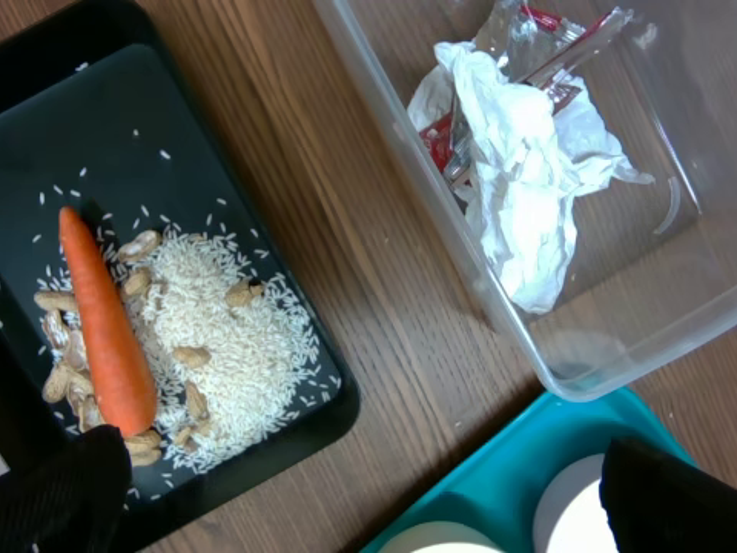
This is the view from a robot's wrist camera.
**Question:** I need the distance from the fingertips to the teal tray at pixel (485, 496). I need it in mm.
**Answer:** 270

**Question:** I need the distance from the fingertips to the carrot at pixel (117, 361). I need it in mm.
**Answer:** 231

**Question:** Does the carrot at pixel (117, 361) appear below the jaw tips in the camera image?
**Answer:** no

